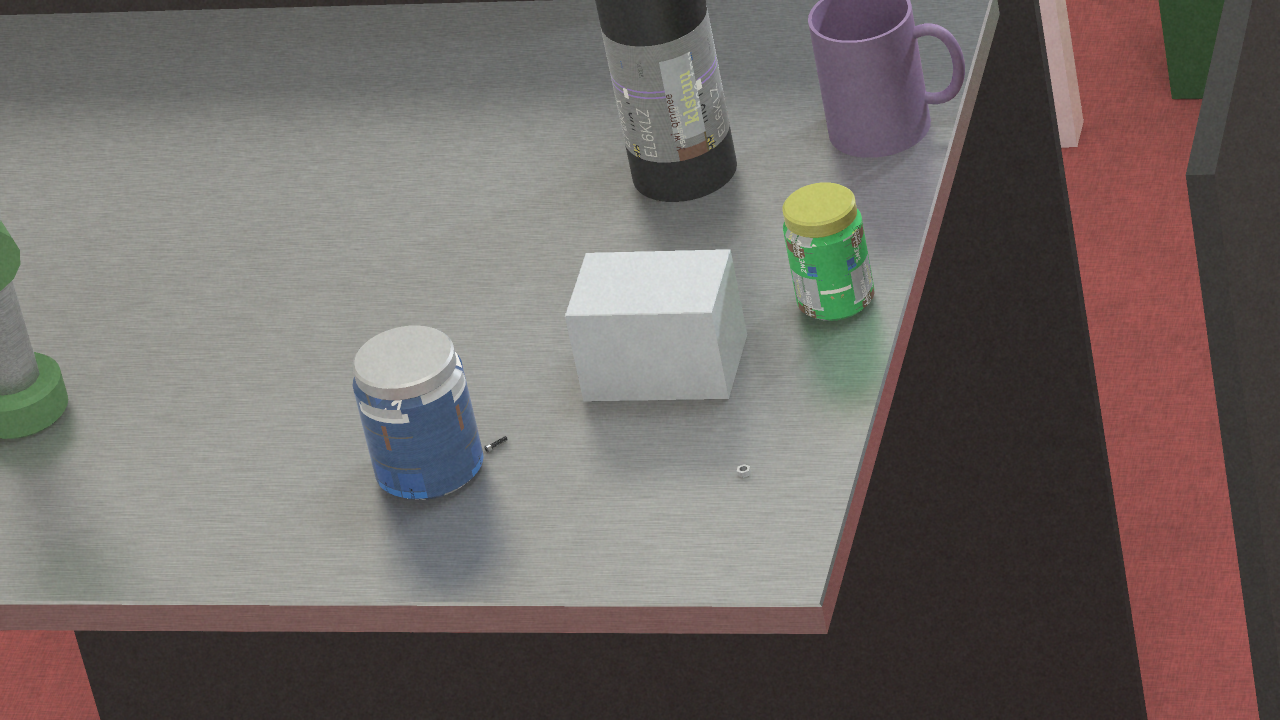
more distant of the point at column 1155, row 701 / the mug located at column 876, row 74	The point at column 1155, row 701
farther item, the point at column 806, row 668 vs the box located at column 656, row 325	The point at column 806, row 668
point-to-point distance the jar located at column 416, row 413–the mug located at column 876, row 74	0.53 metres
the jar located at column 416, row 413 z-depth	4.22 metres
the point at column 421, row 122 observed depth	4.70 metres
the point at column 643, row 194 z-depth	4.56 metres
